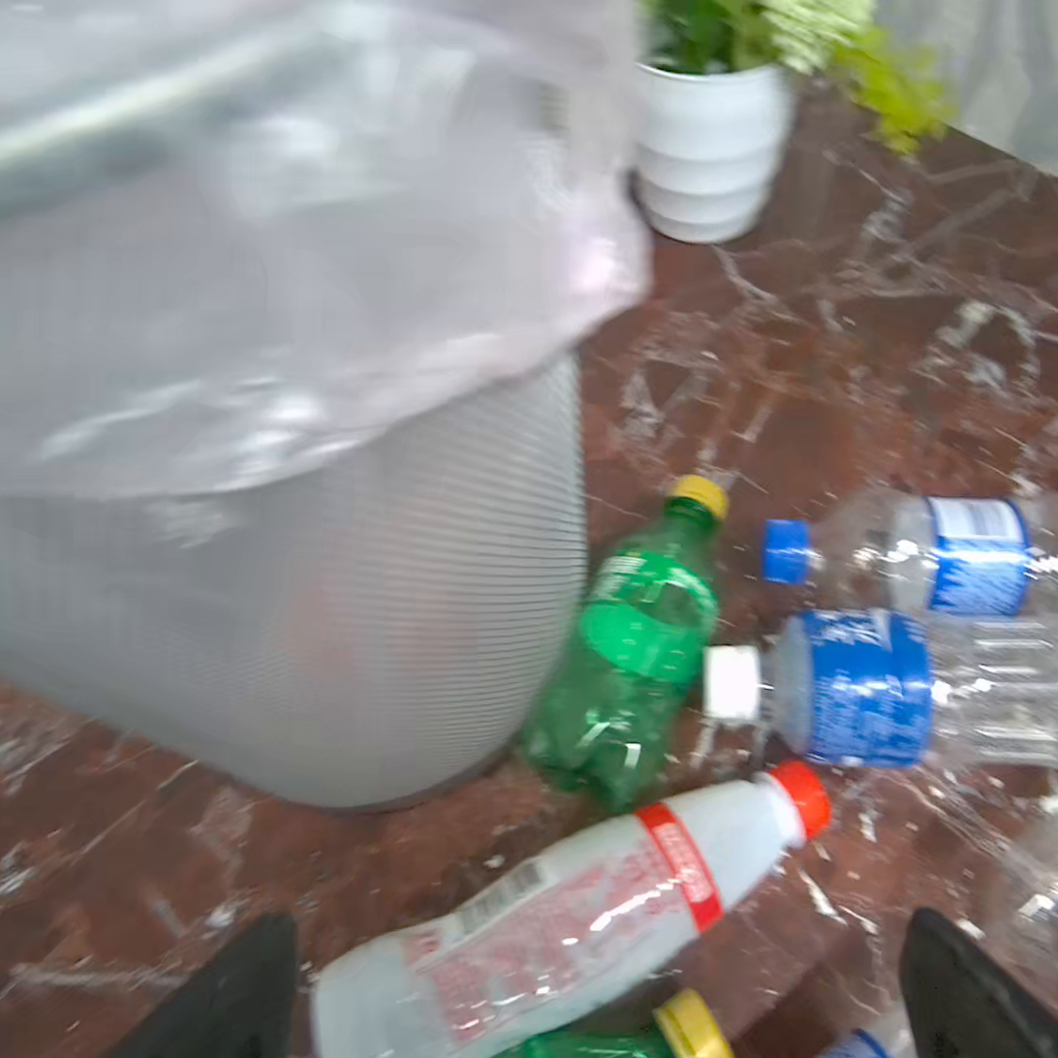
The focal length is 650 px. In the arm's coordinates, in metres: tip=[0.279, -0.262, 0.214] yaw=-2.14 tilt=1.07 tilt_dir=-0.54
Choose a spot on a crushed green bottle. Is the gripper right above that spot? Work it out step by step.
Crushed green bottle: pixel (598, 724)
Going straight down, the gripper lands at: (625, 1018)
Offset right in the picture ~ -0.007 m
Offset up in the picture ~ 0.093 m
Picture right, in the arm's axes = (cos(yaw), sin(yaw)) = (cos(-2.14), sin(-2.14)) = (-0.539, -0.842)
Picture up, in the arm's axes = (-sin(yaw), cos(yaw)) = (0.842, -0.539)
Move = offset right * picture right + offset up * picture up = -0.007 * (-0.539, -0.842) + 0.093 * (0.842, -0.539) = (0.082, -0.044) m
Goal = tip + move = (0.279, -0.262) + (0.082, -0.044) = (0.361, -0.306) m
Distance to move = sqrt(0.082**2 + (-0.044)**2) = 0.093 m
Lined up (within 0.02 m)? 0.093 >= 0.02, so no
